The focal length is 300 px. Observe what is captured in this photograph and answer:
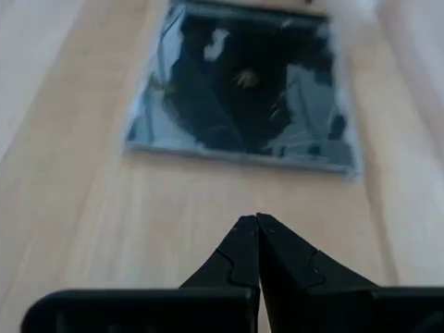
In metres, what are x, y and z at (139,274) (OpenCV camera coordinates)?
(-0.034, 0.045, 0.124)

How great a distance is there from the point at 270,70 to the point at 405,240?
0.436ft

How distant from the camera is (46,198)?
140mm

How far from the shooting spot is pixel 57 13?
8.88 inches

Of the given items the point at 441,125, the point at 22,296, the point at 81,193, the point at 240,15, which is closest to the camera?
the point at 22,296

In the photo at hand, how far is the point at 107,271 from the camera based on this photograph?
0.403ft

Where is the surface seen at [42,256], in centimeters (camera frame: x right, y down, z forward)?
(-7.5, 3.8, 12.4)

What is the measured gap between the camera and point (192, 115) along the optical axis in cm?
17.7

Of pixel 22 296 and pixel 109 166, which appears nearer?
pixel 22 296

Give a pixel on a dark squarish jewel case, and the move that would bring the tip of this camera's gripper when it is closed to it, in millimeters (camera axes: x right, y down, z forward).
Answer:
(245, 93), offset (4, -67, 83)

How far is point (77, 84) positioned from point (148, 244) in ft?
0.381

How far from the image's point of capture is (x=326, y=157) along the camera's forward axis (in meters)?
0.169

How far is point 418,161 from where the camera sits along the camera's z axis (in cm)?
17.3

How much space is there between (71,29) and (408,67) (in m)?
0.254

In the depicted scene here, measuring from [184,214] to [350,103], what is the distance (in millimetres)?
134

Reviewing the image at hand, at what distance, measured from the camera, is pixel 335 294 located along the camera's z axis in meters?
0.046

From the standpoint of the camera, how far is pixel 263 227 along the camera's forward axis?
0.091 meters

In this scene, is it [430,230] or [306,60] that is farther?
[306,60]
